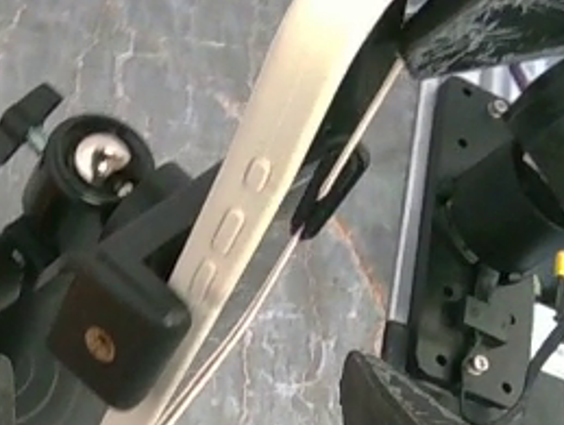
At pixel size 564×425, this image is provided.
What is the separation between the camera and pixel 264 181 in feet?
0.46

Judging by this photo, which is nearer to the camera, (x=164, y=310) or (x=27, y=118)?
(x=164, y=310)

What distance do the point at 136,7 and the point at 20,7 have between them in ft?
0.21

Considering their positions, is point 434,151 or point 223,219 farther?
point 434,151

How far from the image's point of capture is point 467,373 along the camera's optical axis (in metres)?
0.43

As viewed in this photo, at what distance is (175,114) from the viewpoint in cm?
43.7

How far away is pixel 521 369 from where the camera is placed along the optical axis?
17.78 inches

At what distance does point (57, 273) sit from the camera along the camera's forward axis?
22.6 centimetres

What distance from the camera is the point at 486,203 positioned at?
1.456ft

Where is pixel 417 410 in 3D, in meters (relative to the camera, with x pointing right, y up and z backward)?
(0.018, -0.027, -0.115)

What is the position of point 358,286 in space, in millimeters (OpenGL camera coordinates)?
(38, -38, -442)

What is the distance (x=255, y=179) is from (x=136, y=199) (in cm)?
6.1

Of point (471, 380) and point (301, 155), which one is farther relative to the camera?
point (471, 380)

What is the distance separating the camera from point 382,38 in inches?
6.14

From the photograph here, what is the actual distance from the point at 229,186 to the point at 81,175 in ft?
0.20

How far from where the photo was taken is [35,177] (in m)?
0.20

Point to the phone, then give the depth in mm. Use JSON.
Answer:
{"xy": [310, 123], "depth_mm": 132}

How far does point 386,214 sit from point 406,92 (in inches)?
3.59
